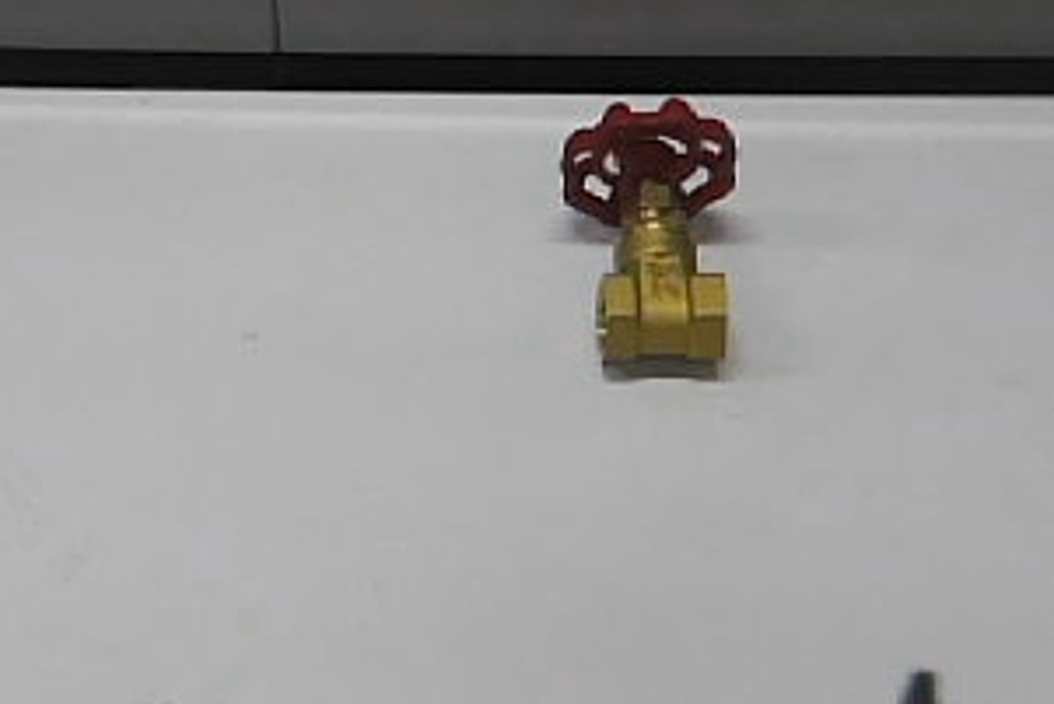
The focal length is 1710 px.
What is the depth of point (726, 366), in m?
0.479
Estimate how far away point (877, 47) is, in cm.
55.7
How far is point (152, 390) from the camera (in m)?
0.466
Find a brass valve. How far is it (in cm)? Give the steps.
Pixel: (646, 173)
Edge pixels: (649, 113), (649, 362)
Size in pixels = 362 - 113 = 249 px
Actual size ≈ 7.2 cm
Depth = focal length * actual size / size in pixels = 1710 * 7.2 / 249 = 49.4 cm
